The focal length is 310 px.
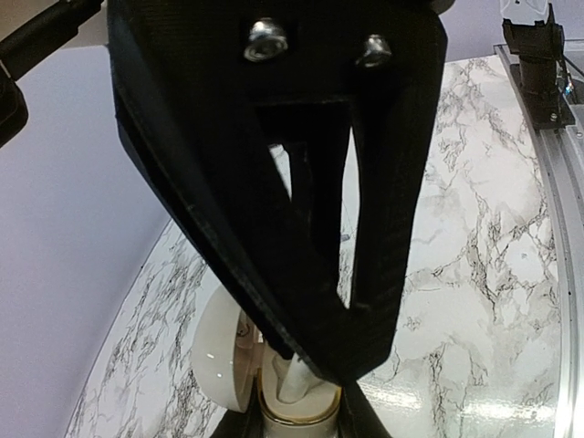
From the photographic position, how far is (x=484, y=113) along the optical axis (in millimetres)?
392

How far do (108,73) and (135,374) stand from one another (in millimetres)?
635

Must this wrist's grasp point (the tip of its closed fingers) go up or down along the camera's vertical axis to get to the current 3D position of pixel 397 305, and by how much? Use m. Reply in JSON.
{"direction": "up", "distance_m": 0.037}

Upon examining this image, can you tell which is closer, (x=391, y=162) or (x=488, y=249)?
(x=391, y=162)

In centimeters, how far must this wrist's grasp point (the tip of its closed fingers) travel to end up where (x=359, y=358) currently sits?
4.6

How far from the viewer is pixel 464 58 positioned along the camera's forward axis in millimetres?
544

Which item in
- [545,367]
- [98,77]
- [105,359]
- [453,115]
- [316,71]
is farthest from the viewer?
[98,77]

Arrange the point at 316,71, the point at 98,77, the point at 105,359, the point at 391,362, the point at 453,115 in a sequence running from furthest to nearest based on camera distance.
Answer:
1. the point at 98,77
2. the point at 105,359
3. the point at 453,115
4. the point at 391,362
5. the point at 316,71

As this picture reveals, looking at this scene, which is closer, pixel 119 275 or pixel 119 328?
pixel 119 328

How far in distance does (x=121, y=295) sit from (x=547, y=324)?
728 mm

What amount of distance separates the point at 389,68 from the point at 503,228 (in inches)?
12.10

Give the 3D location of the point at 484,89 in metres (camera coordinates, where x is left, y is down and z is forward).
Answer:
(-0.317, -0.230, 0.424)

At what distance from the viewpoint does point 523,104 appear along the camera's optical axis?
362mm

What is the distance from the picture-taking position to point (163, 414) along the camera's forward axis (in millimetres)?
340

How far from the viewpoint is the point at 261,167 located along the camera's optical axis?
0.135ft

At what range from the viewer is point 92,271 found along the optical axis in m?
0.542

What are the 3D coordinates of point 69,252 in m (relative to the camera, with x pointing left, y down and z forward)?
(0.459, 0.055, 0.503)

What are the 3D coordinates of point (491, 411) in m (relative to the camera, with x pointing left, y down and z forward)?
(-0.159, 0.154, 0.187)

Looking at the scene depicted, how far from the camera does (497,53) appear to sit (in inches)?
18.73

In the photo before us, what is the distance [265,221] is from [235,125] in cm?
1.4

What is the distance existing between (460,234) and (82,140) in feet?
2.279

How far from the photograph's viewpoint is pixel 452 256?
295 mm

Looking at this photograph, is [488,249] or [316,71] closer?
[316,71]

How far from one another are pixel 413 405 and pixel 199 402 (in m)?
0.257

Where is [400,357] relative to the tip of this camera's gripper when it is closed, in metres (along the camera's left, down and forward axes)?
(-0.095, 0.071, 0.167)

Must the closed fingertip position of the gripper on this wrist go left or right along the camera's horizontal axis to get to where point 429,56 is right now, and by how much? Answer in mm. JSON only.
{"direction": "right", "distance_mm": 25}

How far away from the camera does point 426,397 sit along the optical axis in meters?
0.224
